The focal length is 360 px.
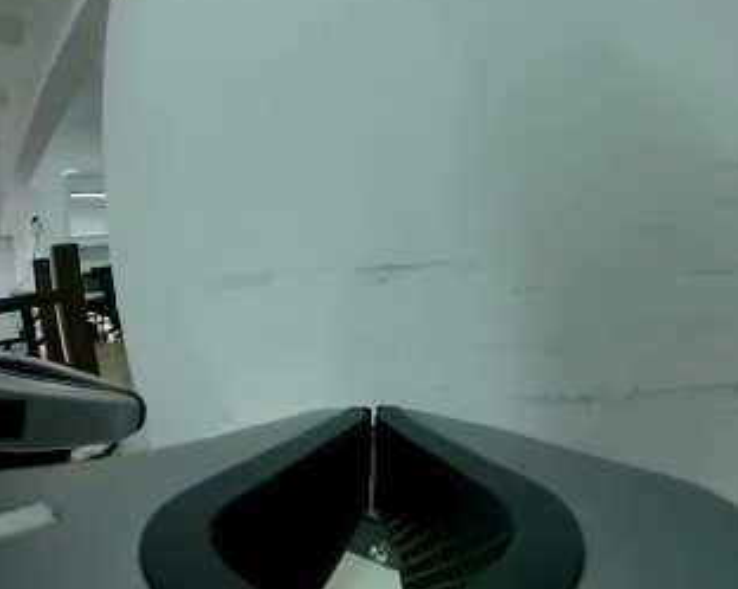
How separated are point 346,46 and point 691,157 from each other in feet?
1.32

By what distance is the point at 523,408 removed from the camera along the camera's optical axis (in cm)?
36.3

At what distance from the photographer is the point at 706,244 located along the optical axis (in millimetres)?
239

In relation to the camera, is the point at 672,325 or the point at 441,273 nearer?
the point at 672,325

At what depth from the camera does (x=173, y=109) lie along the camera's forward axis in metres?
0.62

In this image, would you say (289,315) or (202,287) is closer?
(289,315)

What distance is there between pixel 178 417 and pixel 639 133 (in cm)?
103.3

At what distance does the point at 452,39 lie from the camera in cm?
31.5

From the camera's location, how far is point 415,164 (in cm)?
37.3

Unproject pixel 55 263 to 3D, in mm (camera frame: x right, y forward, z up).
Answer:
(-1767, 1648, 114)

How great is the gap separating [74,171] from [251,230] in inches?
199.24

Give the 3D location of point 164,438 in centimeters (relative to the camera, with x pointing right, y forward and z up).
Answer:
(-58.0, 93.5, -42.6)

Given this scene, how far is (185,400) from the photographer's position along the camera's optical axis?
0.79m

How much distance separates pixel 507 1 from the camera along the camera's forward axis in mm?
275

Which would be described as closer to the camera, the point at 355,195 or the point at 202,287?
the point at 355,195

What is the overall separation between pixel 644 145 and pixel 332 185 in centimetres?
34.9

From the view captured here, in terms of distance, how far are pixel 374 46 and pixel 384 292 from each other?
30.0cm

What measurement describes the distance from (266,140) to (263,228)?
5.21 inches

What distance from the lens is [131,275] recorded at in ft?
2.82

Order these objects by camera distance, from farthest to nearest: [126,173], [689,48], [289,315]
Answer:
[126,173]
[289,315]
[689,48]

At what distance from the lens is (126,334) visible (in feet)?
3.14

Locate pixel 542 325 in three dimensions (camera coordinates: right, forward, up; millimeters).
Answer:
(172, 336, -34)

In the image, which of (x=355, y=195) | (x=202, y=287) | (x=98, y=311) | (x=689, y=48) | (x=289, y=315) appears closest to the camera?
(x=689, y=48)
